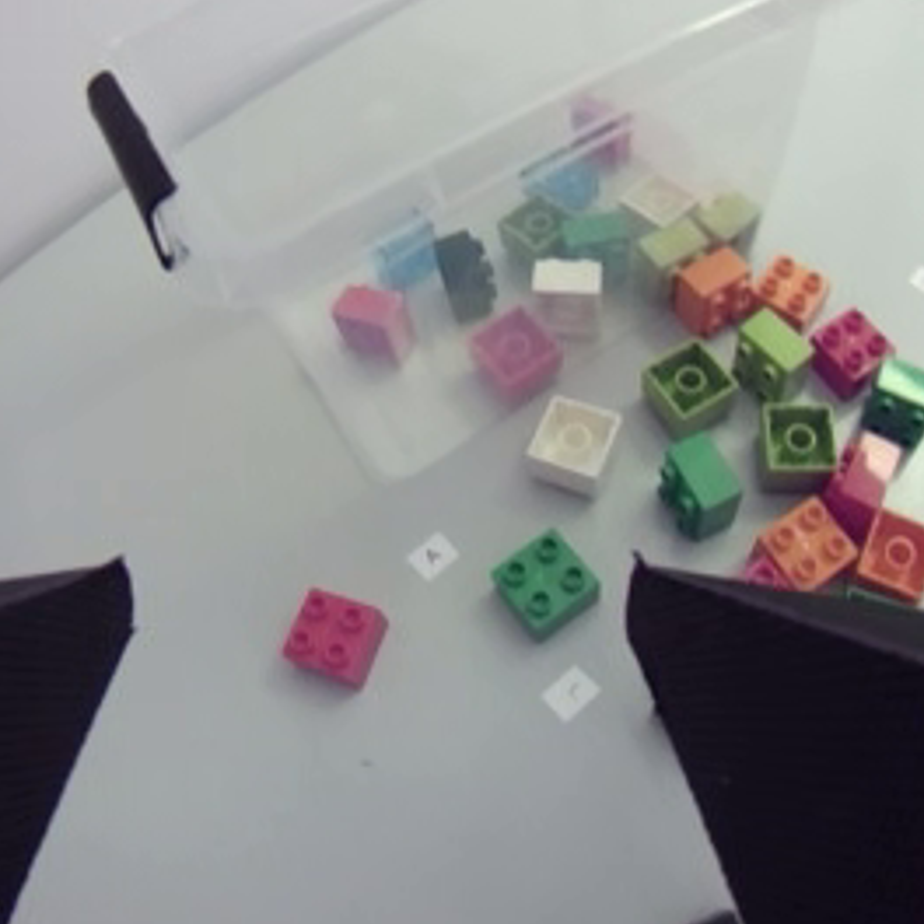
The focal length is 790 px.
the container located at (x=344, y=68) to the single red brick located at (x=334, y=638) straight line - 10 in
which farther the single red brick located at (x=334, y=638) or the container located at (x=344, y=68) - the container
